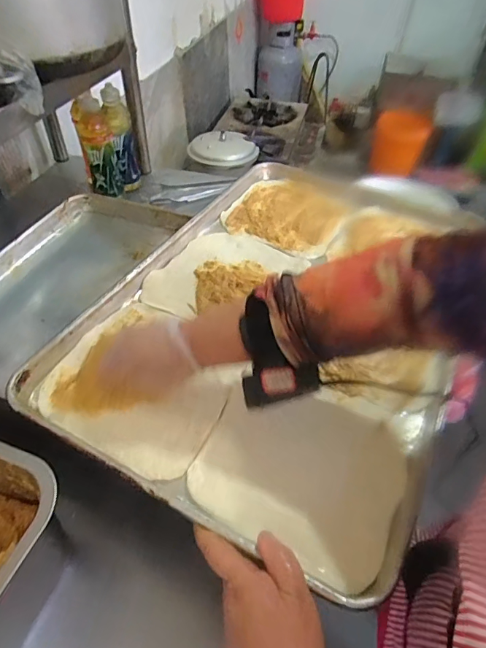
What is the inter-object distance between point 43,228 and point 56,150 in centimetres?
55.8

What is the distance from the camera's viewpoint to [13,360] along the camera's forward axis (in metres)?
0.52

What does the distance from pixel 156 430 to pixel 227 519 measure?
0.363ft

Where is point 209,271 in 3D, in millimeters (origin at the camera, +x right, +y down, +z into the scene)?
(-46, -71, 574)

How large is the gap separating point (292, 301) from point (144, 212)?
462 millimetres

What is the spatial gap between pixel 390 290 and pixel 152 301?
0.32 metres

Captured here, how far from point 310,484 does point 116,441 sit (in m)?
0.19

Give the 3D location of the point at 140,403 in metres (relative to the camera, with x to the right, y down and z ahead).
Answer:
(-0.104, 0.081, 0.428)

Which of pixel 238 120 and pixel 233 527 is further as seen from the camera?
pixel 238 120

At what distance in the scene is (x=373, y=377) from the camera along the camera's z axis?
18.56 inches

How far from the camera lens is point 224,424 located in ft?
1.39

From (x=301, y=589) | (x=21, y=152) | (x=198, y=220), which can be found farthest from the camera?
(x=21, y=152)

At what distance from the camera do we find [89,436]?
1.350 ft

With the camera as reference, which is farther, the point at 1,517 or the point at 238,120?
the point at 238,120

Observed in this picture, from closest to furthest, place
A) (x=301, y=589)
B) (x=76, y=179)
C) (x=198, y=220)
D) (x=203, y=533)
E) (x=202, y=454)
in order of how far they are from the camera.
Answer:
(x=301, y=589) < (x=203, y=533) < (x=202, y=454) < (x=198, y=220) < (x=76, y=179)

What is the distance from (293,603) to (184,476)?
143 millimetres

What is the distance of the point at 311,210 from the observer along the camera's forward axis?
28.25 inches

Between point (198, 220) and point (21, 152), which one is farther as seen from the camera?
point (21, 152)

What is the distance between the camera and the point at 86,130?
885mm

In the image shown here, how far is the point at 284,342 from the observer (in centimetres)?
36.1

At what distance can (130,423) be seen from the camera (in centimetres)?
41.8

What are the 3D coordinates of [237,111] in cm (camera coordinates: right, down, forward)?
(-3.2, -124.4, 245.6)

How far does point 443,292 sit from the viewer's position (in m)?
0.30
